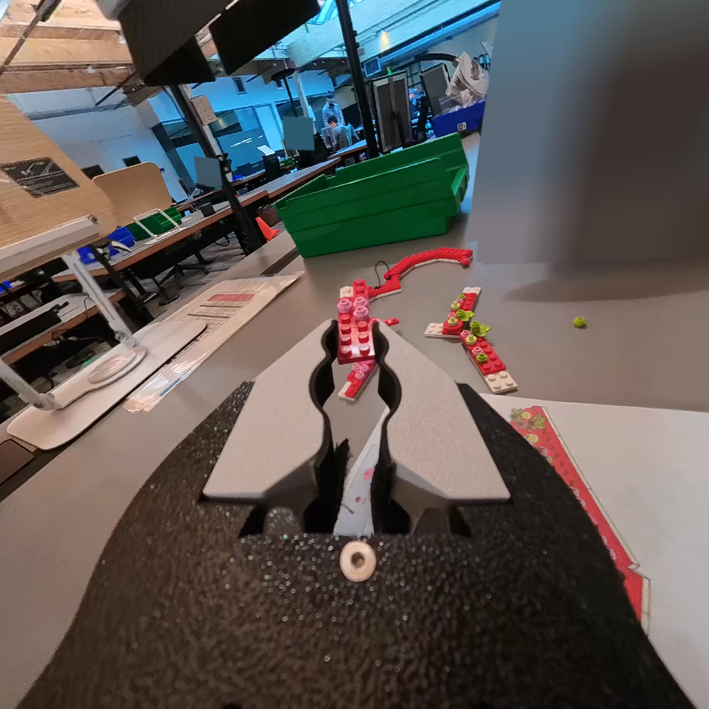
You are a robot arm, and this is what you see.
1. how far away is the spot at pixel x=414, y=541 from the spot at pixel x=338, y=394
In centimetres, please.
Roughly 18.9 cm.
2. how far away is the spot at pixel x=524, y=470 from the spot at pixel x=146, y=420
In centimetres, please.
Roughly 33.9 cm.
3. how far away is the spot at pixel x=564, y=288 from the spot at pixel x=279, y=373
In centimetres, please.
Roughly 27.5 cm.
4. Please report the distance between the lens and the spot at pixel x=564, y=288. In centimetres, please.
Roughly 26.3 cm.
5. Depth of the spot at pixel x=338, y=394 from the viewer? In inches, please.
That's 9.4 in.
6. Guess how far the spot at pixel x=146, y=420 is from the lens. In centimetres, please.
About 29.7 cm.
